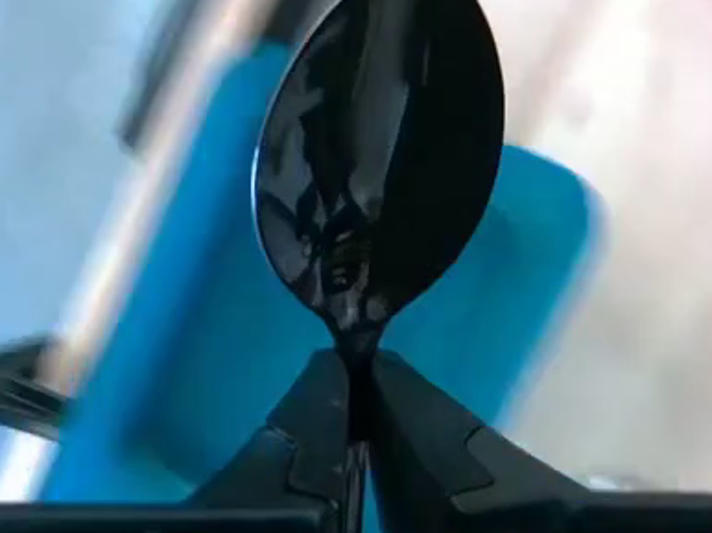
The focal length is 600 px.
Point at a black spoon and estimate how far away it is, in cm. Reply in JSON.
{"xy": [382, 131], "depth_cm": 9.2}
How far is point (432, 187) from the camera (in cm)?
9.4
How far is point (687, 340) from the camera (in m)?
0.223
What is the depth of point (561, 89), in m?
0.228
